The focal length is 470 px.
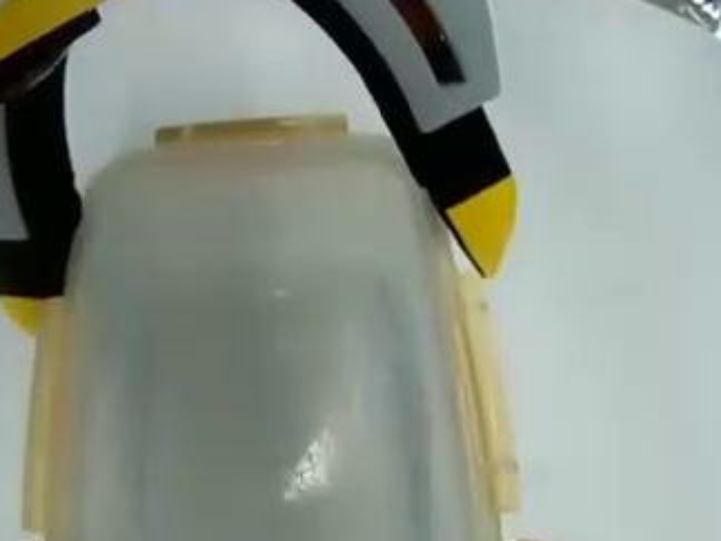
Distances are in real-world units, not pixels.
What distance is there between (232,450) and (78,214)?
87mm

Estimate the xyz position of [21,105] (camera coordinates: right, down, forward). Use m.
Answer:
(-0.071, -0.039, 0.079)

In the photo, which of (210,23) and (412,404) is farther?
(210,23)

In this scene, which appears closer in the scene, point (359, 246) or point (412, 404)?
point (412, 404)

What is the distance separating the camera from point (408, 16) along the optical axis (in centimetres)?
8.0

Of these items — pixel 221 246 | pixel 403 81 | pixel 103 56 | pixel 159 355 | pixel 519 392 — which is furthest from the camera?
pixel 103 56

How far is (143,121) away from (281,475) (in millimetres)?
210

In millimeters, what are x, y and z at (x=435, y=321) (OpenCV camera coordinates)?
(26, 17, 163)

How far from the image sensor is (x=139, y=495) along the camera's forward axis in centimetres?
12.2

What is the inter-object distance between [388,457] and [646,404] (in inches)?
5.68

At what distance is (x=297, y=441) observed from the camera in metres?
0.143

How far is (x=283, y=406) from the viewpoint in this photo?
0.148m

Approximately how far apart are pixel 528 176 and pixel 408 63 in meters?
0.188

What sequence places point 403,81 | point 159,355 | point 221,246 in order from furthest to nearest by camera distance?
point 221,246, point 159,355, point 403,81

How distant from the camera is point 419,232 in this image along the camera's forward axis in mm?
177

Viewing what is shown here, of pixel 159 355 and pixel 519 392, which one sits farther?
pixel 519 392

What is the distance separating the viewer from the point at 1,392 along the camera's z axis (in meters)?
0.156

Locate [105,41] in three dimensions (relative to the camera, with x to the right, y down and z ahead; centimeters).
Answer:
(-17.8, -17.9, 28.4)

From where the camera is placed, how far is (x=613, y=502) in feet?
0.558

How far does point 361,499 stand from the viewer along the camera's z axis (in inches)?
5.31

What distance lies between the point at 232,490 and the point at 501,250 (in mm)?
110

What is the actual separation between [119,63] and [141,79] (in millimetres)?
31

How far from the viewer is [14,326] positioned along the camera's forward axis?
172 mm
